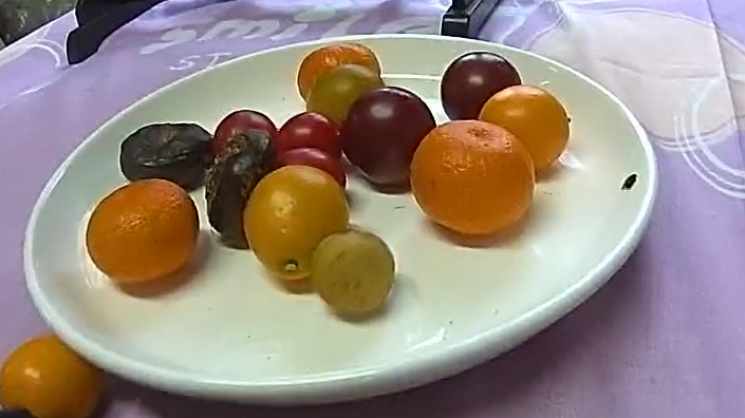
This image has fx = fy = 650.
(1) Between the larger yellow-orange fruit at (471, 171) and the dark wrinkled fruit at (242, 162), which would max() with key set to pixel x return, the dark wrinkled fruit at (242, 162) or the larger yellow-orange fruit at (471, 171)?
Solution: The larger yellow-orange fruit
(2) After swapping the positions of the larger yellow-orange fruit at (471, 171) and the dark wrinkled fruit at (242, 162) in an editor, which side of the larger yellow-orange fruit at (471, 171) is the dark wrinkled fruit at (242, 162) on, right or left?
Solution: Right
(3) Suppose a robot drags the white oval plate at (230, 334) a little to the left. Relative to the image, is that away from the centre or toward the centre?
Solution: Away from the centre
